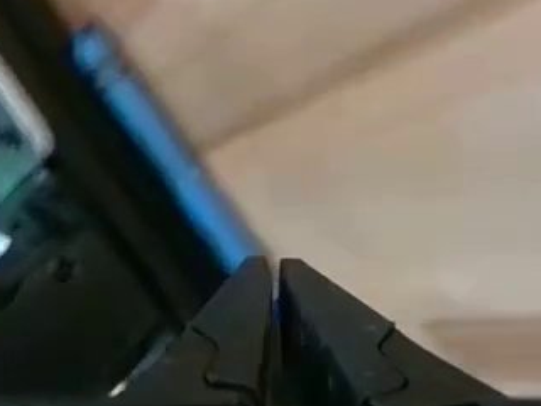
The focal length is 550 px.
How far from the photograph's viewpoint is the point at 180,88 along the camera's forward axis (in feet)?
0.40

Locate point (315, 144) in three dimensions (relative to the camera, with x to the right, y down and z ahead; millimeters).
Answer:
(9, -12, 111)

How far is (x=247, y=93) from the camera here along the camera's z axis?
0.370 feet

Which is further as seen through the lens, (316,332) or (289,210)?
(289,210)

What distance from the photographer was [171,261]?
0.13 meters

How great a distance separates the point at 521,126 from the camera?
0.09m

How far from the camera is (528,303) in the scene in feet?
0.34

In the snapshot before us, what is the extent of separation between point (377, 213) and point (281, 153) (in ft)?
0.08

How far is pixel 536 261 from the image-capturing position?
0.10 metres

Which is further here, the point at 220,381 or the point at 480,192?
the point at 480,192

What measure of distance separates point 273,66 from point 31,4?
0.06 meters

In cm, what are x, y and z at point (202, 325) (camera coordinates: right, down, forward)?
(-0.9, 1.7, 7.5)

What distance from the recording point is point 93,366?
0.387 ft

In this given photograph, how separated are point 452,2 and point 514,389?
3.22 inches

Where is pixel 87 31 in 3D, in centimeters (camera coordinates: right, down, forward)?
(-4.2, -4.0, 12.2)

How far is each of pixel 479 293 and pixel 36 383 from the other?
0.09m

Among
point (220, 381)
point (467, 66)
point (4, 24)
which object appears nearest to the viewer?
point (220, 381)

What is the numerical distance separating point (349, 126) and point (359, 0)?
0.077ft

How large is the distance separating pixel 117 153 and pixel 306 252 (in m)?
0.05

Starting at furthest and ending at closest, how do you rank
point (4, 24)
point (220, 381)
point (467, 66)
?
point (4, 24)
point (467, 66)
point (220, 381)

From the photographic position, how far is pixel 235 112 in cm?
11.7

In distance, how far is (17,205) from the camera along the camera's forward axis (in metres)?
0.14

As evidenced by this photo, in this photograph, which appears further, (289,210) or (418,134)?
(289,210)
